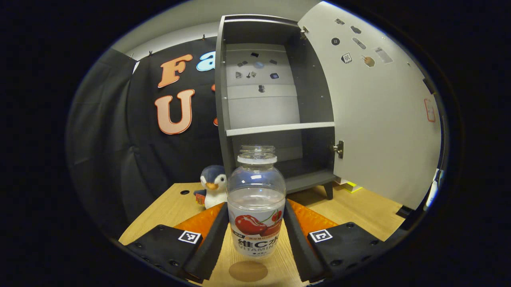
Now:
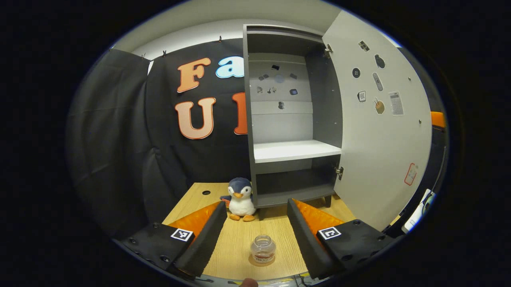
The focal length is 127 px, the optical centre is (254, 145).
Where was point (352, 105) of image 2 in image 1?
[337, 69]
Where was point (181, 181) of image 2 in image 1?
[160, 181]
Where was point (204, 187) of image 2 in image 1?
[184, 187]
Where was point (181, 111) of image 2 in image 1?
[161, 106]
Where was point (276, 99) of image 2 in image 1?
[256, 83]
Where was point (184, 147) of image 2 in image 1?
[163, 145]
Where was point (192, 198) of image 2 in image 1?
[168, 198]
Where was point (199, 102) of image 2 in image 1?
[178, 95]
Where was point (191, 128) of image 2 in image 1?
[169, 122]
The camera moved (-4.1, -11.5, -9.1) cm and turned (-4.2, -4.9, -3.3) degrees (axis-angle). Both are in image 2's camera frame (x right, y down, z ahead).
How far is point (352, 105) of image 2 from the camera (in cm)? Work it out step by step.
Same point in image 1: (337, 69)
Lens distortion: too large to triangulate
Depth by eye ≈ 32.3 cm
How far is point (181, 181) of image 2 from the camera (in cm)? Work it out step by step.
Same point in image 1: (160, 181)
Lens distortion: too large to triangulate
Depth by eye ≈ 92.5 cm
